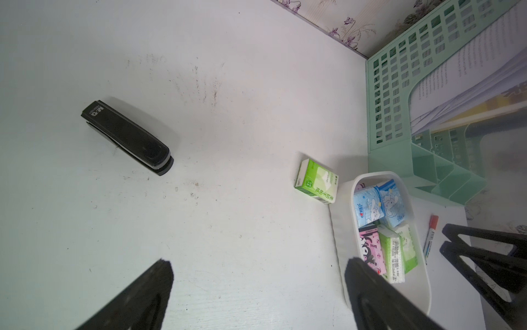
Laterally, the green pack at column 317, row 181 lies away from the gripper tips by 101 mm to the right.
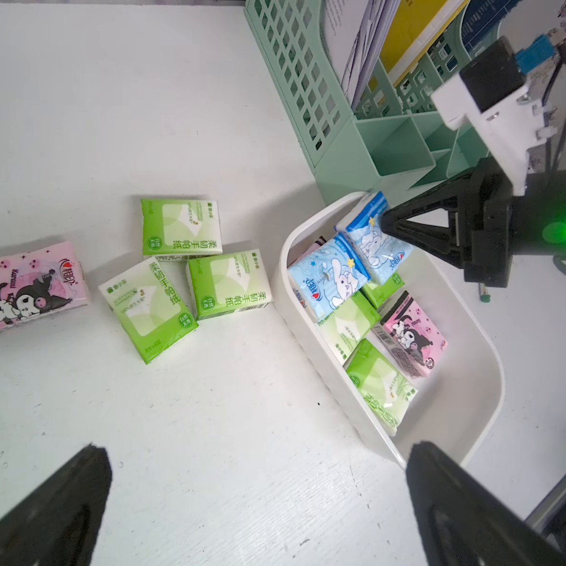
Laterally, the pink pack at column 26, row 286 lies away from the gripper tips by 184 mm to the left.
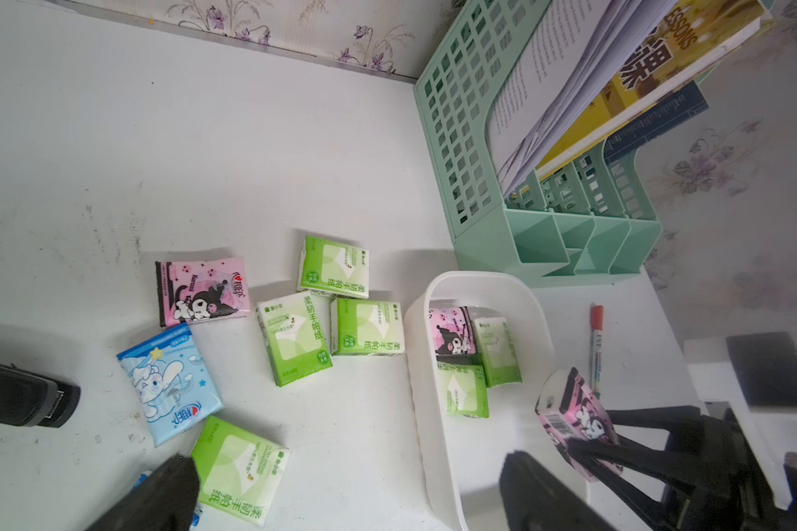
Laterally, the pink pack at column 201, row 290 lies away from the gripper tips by 131 mm to the left.
